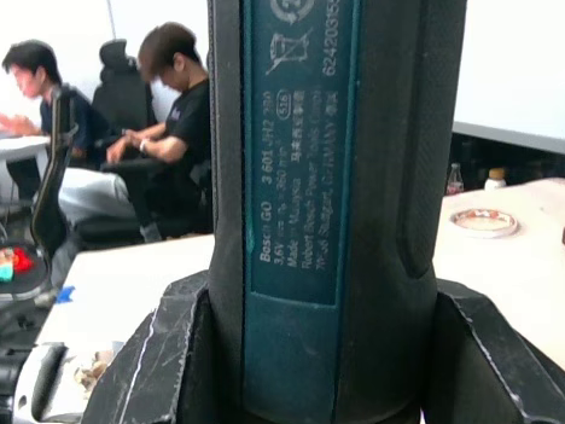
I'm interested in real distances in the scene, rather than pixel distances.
how far apart the spot at (389, 73) and the spot at (266, 110)
Reply in plain English. -> About 0.6 in, straight-line.
ok so the spot at (488, 352) and the spot at (76, 330), which one is further away from the camera in this shot
Reply in plain English. -> The spot at (76, 330) is further away.
I'm wondering how far the blue handle at (316, 163) is from the spot at (272, 317). Reply in plain English. -> Estimated: 0.9 in.
How far is the spot at (376, 291) to the spot at (76, 330)? Reply in plain English. -> ~19.4 in
Report the depth value at the blue handle at (316, 163). Reply in plain English. -> The blue handle at (316, 163) sits about 2.4 in away.
